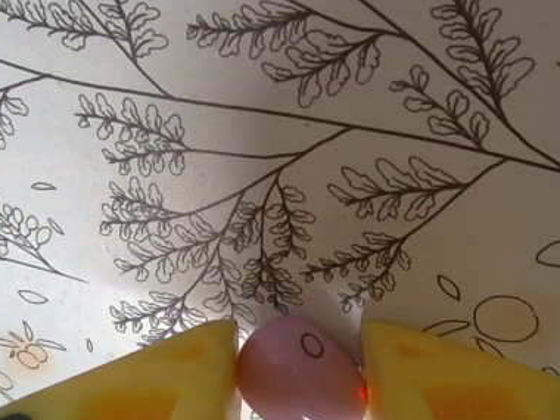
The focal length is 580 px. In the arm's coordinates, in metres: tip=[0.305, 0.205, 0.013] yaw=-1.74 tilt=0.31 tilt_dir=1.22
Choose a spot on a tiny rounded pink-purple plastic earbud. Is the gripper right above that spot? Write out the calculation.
Tiny rounded pink-purple plastic earbud: pixel (298, 379)
Going straight down, the gripper lands at: (301, 347)
Gap right in the image ≈ 0.002 m
Gap up in the image ≈ -0.001 m
Image right, in the arm's axes = (cos(yaw), sin(yaw)) = (cos(-1.74), sin(-1.74)) = (-0.168, -0.986)
Image up, in the arm's axes = (-sin(yaw), cos(yaw)) = (0.986, -0.168)
Move = gap right · image right + gap up · image up = 0.002 · (-0.168, -0.986) + (-0.001) · (0.986, -0.168) = (-0.001, -0.002) m
New position = tip + move = (0.305, 0.205) + (-0.001, -0.002) = (0.304, 0.203) m
Length of the move = √((-0.001)² + (-0.002)²) = 0.002 m
Lined up (within 0.02 m)? 0.002 < 0.02, so yes
